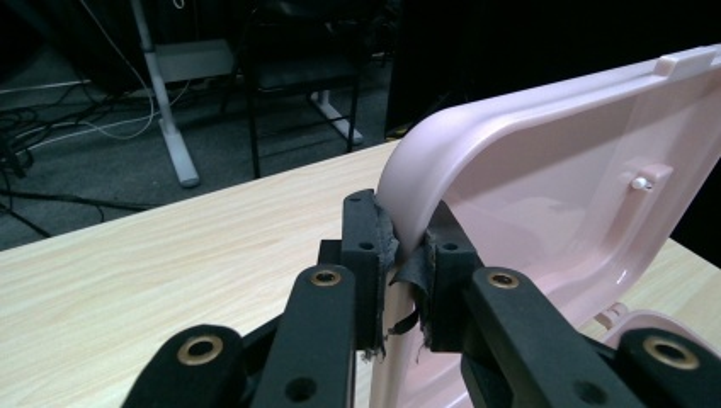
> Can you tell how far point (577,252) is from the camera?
24.2 centimetres
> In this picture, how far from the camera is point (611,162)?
20.5 centimetres
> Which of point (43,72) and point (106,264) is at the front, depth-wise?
point (106,264)
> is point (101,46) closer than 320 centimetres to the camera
yes
